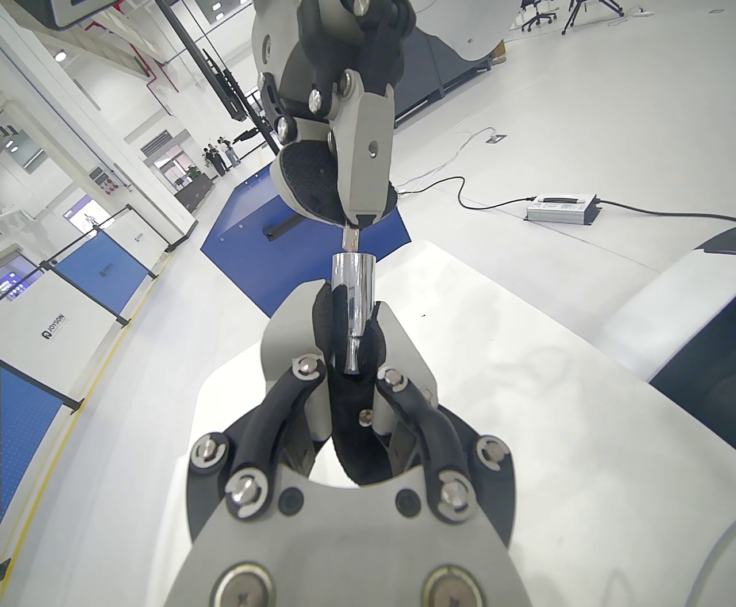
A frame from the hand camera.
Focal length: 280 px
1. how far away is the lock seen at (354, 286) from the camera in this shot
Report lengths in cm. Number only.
11.3
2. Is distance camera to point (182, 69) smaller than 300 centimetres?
No
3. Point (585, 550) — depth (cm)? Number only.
18.7
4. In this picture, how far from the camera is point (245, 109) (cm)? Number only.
207.9
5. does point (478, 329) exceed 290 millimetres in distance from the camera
Yes
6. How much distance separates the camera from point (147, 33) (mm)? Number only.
4846
